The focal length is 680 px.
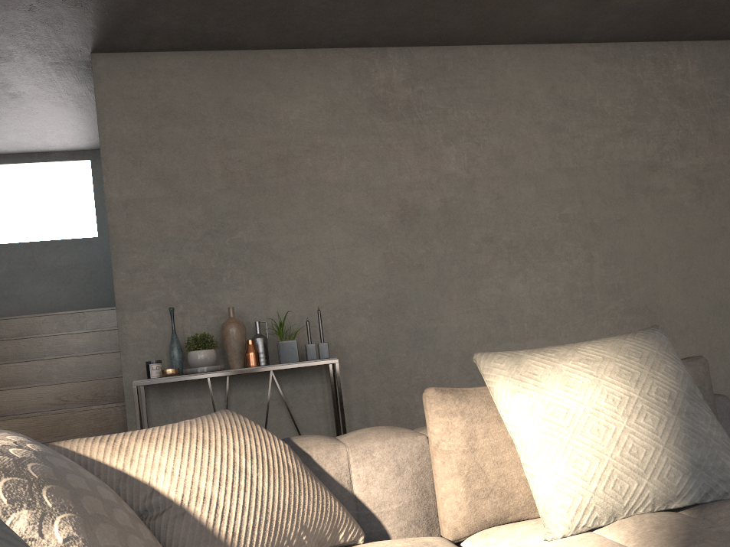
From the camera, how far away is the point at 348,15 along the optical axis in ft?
13.1

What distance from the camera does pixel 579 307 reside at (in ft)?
14.5

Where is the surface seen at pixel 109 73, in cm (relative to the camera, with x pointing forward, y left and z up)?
(409, 150, 116)

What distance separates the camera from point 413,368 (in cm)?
415

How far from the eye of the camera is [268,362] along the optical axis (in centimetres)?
390

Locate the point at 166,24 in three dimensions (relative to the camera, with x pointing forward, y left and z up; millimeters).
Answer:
(3868, 1092, 1369)

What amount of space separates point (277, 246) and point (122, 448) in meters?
2.88

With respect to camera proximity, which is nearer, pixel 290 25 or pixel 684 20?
pixel 290 25

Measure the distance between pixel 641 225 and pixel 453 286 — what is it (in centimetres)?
141

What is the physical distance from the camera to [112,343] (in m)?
4.89

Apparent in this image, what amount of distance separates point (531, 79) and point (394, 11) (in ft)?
3.68

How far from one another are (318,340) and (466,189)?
1.37 m

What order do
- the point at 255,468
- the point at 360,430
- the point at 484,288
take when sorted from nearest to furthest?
the point at 255,468 → the point at 360,430 → the point at 484,288

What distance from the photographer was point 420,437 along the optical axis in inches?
65.7

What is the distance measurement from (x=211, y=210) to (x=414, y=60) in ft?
5.36

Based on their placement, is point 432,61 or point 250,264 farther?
point 432,61

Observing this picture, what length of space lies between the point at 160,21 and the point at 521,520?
131 inches

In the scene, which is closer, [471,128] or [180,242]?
[180,242]

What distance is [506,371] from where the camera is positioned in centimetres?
161

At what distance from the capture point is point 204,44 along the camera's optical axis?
4144 millimetres

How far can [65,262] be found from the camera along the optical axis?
18.0ft

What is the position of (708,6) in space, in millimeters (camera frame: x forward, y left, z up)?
(4393, -2171, 1680)

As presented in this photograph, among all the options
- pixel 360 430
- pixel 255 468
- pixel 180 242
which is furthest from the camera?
pixel 180 242
